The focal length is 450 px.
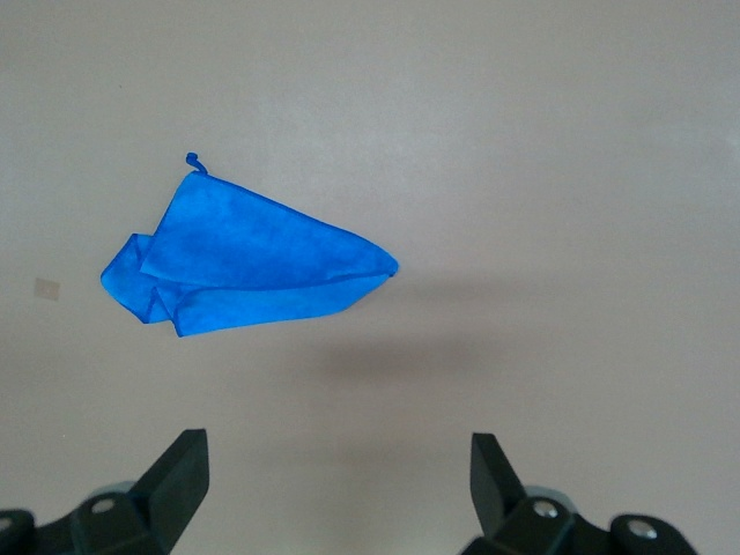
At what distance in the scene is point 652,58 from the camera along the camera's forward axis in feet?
1.68

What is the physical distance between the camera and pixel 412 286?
0.55 m

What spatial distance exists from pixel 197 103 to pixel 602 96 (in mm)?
472

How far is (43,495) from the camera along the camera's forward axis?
23.10 inches

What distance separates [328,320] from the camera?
1.822 ft

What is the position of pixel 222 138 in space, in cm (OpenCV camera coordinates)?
(-17.6, -16.6, 52.3)

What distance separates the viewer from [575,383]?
56.7 centimetres

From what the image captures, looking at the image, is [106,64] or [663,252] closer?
[106,64]

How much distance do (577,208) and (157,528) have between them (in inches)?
21.19

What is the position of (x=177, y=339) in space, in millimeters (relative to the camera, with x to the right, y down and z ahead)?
(-245, 75, 558)

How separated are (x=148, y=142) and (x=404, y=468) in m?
0.51

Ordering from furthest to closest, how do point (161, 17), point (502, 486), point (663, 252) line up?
point (663, 252) → point (161, 17) → point (502, 486)

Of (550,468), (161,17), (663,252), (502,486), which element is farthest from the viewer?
(550,468)

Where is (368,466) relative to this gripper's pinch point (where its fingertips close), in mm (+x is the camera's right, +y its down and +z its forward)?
(5, 185, 419)

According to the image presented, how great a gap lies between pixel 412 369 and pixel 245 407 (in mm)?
218

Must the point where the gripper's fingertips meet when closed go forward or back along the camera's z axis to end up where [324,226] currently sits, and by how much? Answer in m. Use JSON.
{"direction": "forward", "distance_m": 0.373}

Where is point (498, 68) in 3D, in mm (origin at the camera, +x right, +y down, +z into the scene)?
(145, -243, 512)

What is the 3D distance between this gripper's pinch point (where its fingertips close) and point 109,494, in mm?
77

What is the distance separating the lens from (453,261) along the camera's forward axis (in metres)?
0.55

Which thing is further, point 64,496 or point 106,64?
point 64,496

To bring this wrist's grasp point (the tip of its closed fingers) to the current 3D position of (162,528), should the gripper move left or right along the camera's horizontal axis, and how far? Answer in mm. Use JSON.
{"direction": "left", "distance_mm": 46}

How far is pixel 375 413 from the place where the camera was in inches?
22.52

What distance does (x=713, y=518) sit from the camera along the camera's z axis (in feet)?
1.95

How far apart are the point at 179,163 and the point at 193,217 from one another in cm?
6.6

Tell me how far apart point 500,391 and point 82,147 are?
0.59m

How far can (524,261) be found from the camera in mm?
545
